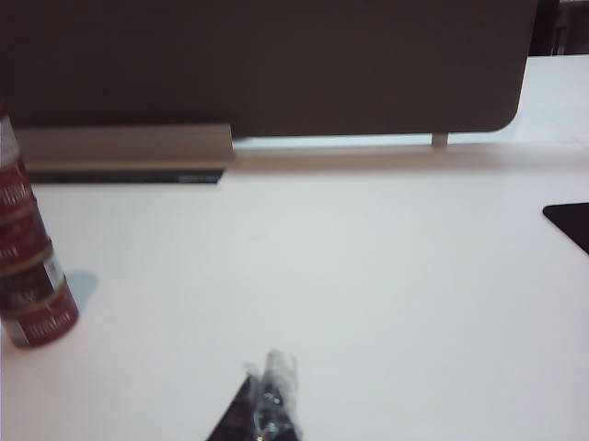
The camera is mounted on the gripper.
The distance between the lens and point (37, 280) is 31.3 cm.
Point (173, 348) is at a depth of 31.9 cm.
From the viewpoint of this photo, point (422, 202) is 49.6 cm away.
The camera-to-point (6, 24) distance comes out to 62.9 cm.
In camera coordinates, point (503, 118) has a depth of 61.0 cm.
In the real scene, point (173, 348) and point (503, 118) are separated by 54.6 cm, point to point.
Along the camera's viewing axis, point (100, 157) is 68.1 cm out.
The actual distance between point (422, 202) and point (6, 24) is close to 66.4 cm.
